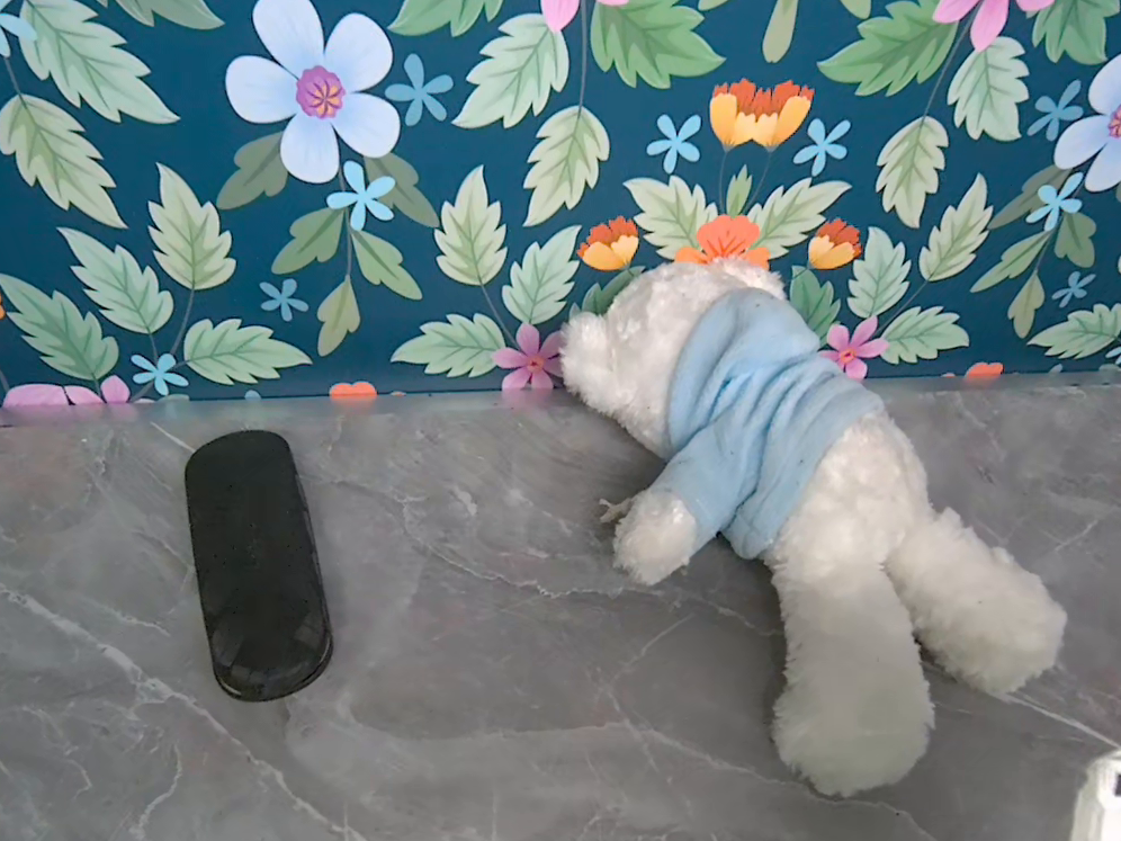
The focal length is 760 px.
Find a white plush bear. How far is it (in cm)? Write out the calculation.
Position in the image: (886, 572)
Opposite edges: (607, 309), (927, 688)
Size in the image = sqrt((927 - 607)^2 + (688 - 309)^2) = 496 px
Real size: about 25.9 cm
Distance = focal length * real size / size in the image = 760 * 25.9 / 496 = 39.7 cm
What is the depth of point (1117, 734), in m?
0.420
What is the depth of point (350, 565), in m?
0.437
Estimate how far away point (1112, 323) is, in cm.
59.3
